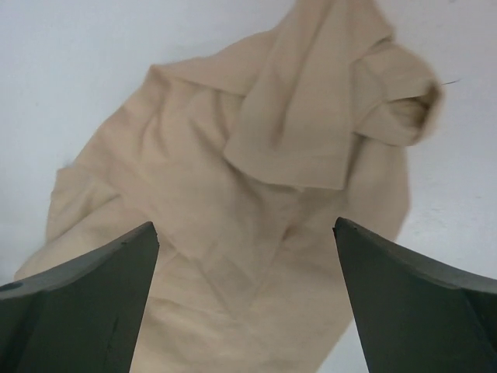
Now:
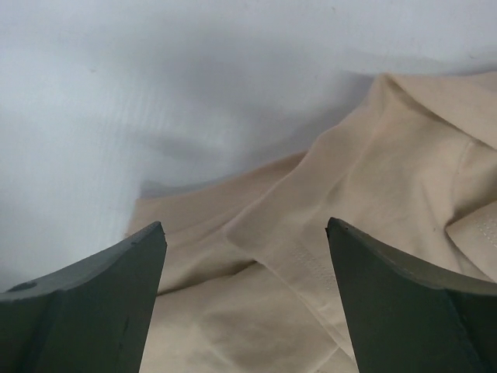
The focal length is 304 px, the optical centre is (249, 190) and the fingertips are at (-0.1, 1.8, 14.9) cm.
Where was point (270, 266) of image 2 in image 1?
[122, 192]
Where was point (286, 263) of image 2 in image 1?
[130, 188]
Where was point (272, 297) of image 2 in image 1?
[128, 215]
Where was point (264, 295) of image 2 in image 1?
[123, 214]
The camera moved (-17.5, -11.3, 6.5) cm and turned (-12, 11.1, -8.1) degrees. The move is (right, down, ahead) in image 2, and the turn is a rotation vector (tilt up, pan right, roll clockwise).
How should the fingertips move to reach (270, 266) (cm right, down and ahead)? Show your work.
Match in image 1: (122, 192)
Lens distortion: small
With the camera's turn undone = (122, 192) rotated by (12, -11.1, 8.1) degrees = (47, 99)
Shift in x = 47 - 270 = -223 px
Pixels from centre = 47 - 249 = -202 px
Depth = (focal length * move right - pixels from centre * move ahead) / shift = (304 * (-17.5) - (-202) * 6.5) / (-223) = (-5320 - (-1313)) / (-223) = -4007 / (-223) = 18.0 cm
Right of the camera = (x - centre x) * depth / focal length = (270 - 249) * 18.0 / 304 = 1.2 cm
Down from the camera = (y - centre y) * depth / focal length = (266 - 190) * 18.0 / 304 = 4.5 cm
From the fingertips = (right, down, depth) - fingertips = (1.2, 4.5, 18.0) - (-0.1, 1.8, 14.9) = (1.3, 2.7, 3.1) cm
Between the fingers? no
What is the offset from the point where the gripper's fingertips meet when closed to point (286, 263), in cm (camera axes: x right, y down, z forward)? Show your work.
Match in image 1: (130, 188)
Lens distortion: small
With the camera's turn undone = (130, 188) rotated by (12, -11.1, 8.1) degrees = (57, 96)
Shift in x = 57 - 286 = -229 px
Pixels from centre = 57 - 249 = -192 px
Depth = (focal length * move right - pixels from centre * move ahead) / shift = (304 * (-17.5) - (-192) * 6.5) / (-229) = (-5320 - (-1248)) / (-229) = -4072 / (-229) = 17.8 cm
Right of the camera = (x - centre x) * depth / focal length = (286 - 249) * 17.8 / 304 = 2.2 cm
Down from the camera = (y - centre y) * depth / focal length = (263 - 190) * 17.8 / 304 = 4.3 cm
From the fingertips = (right, down, depth) - fingertips = (2.2, 4.3, 17.8) - (-0.1, 1.8, 14.9) = (2.3, 2.5, 2.9) cm
Between the fingers? no
